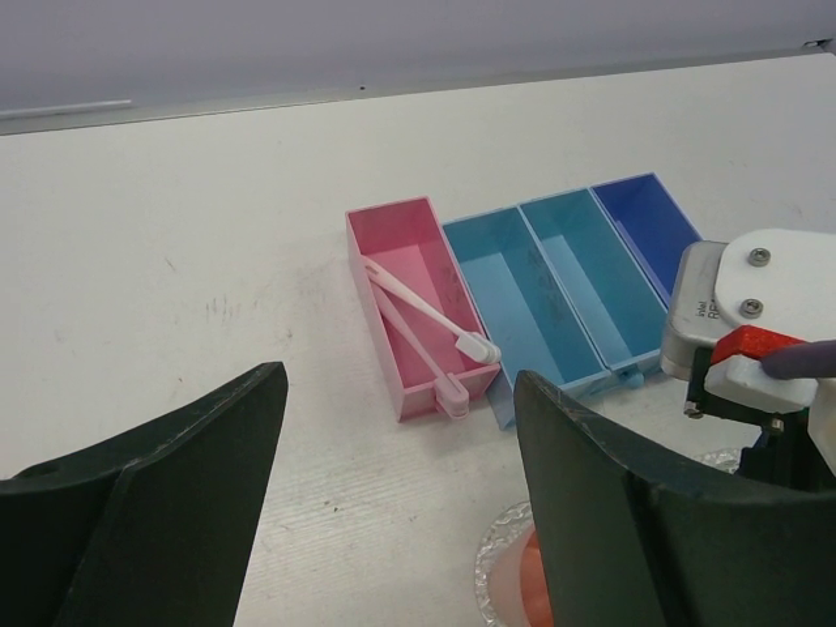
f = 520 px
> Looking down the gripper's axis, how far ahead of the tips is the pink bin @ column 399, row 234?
Roughly 28.1 cm.
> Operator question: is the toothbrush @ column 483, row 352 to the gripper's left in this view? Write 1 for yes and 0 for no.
0
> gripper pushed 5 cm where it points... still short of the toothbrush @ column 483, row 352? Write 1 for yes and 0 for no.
1
